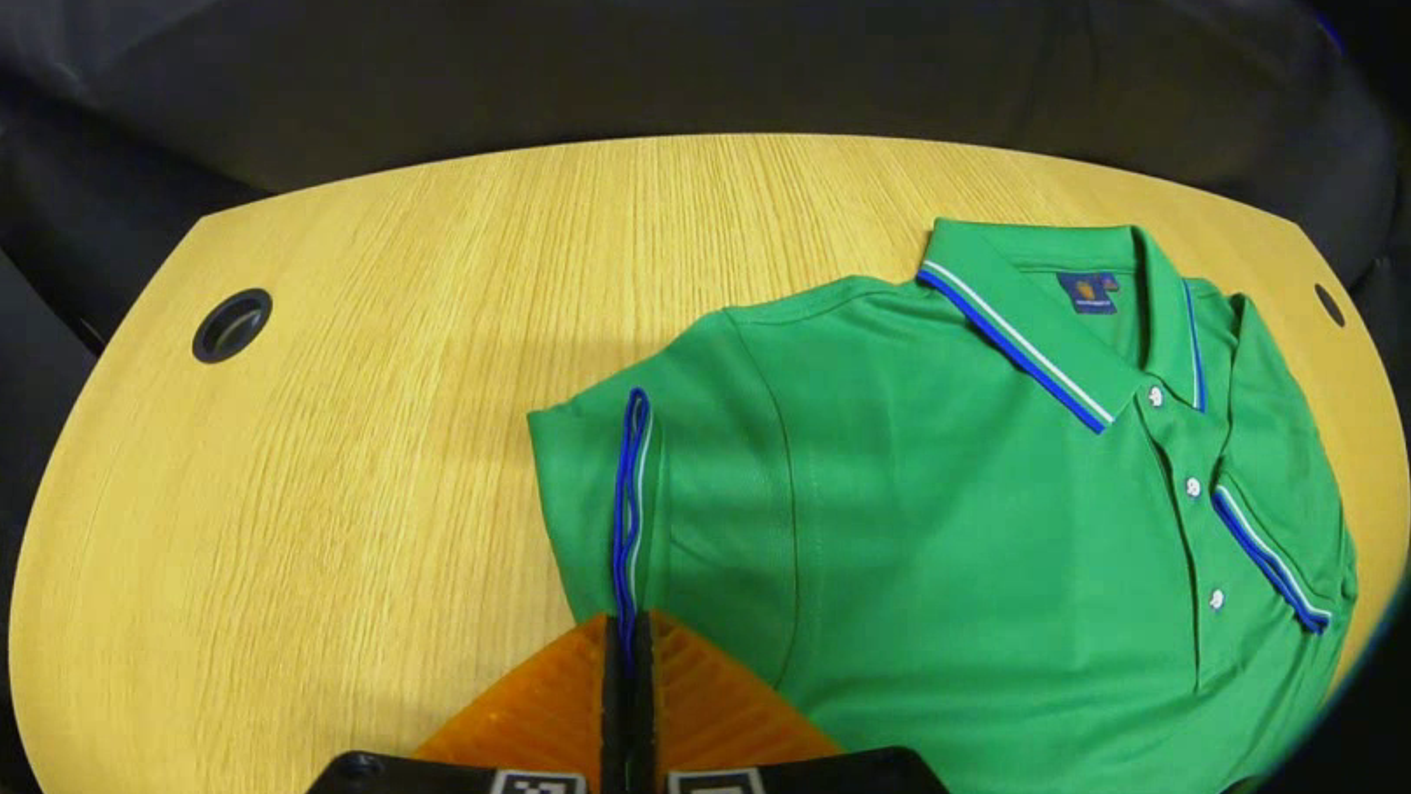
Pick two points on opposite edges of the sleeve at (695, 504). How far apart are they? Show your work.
Physical size ≈ 7.5 cm
Edges: (548, 528), (791, 490)
Size in the image = √((791 - 548)² + (528 - 490)²) = 246 px
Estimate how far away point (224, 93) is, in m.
0.221
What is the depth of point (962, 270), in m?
0.200
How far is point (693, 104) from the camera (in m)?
0.271
